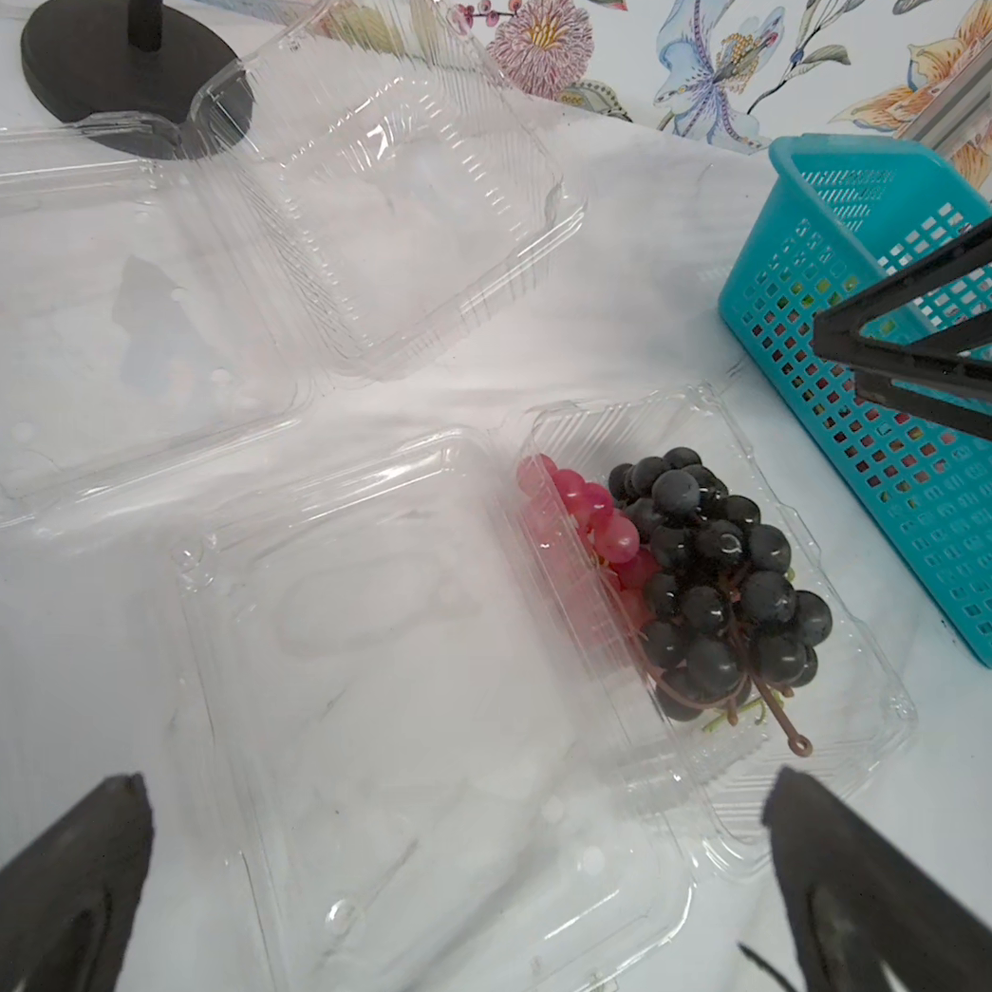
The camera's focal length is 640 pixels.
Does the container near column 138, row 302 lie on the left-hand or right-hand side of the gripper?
Left
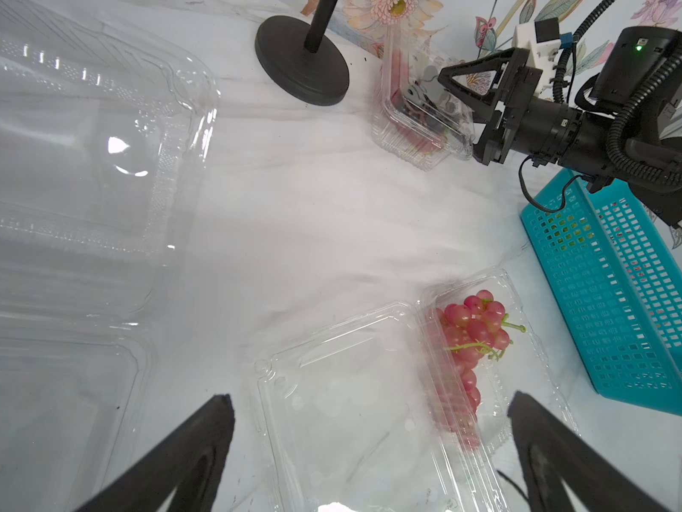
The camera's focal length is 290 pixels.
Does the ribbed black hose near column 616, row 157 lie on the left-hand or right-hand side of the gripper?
Right
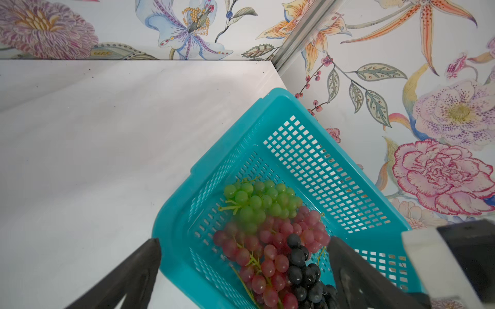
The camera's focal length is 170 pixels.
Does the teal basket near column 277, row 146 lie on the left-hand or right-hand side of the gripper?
Right
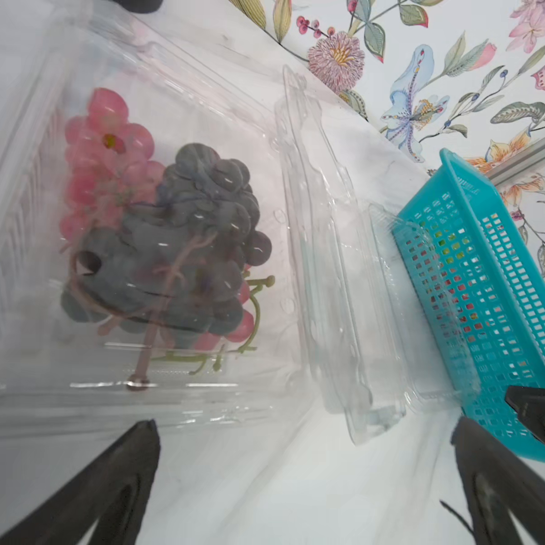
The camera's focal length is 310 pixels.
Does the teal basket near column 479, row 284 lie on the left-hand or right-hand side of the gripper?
Right
